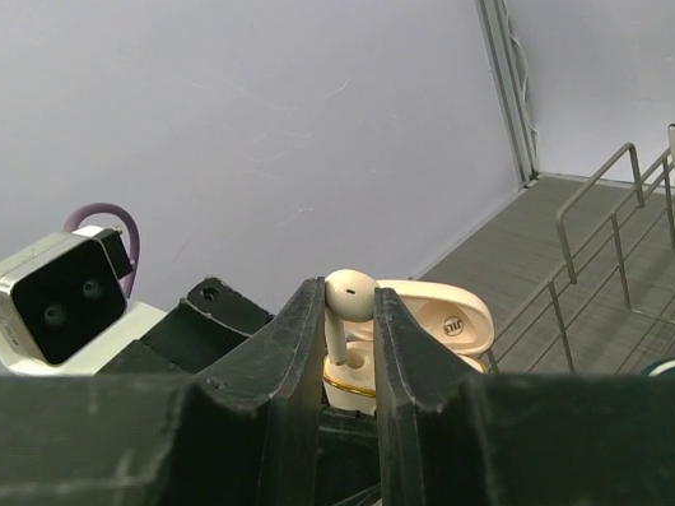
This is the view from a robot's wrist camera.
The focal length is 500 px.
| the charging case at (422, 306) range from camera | 6 in |
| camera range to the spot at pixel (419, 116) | 30 in |
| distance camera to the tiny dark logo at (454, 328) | 6 in |
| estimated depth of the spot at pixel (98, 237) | 9 in |
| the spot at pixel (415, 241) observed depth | 33 in |
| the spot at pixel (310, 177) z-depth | 28 in |
